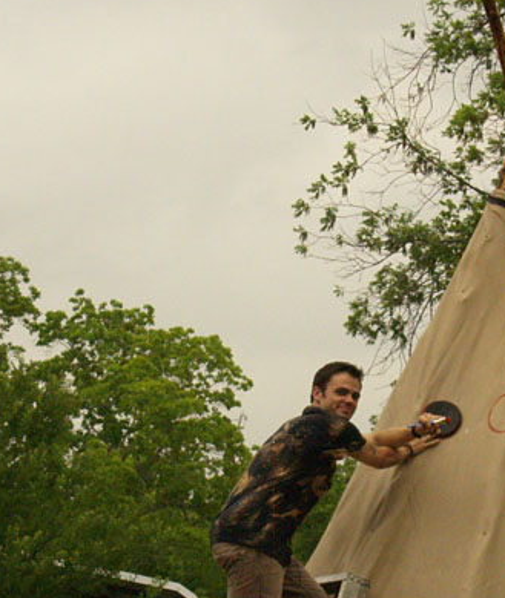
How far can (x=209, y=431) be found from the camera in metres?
37.7

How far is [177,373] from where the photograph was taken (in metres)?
39.1

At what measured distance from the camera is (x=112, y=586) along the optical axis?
20.8 m

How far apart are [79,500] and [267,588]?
13.0 m

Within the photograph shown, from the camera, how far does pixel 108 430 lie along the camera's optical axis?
3845 cm

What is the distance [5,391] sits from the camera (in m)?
19.0

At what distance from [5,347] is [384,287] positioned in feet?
60.7

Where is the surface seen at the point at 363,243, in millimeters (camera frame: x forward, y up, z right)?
(20434, 671, 1337)

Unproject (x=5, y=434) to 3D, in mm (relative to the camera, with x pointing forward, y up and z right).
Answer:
(18956, -1534, -2793)

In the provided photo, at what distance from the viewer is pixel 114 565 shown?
18.7m

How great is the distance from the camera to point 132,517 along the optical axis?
22.9m

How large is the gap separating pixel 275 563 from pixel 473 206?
14093mm

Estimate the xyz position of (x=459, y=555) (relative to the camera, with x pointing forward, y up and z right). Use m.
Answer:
(6.51, -1.01, 0.81)

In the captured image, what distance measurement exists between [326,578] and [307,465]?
0.53 m

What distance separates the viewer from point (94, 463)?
67.9 ft

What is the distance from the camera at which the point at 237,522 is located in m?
6.31
